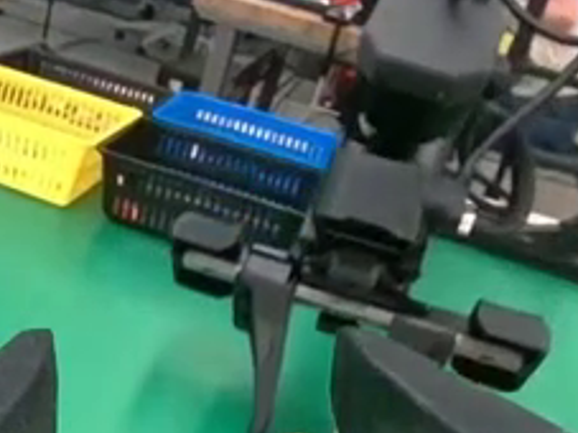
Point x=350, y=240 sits 430 millimetres from the camera.
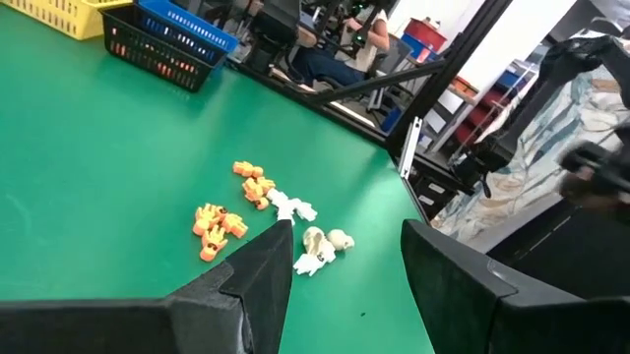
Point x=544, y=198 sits 1845 millimetres from the camera.
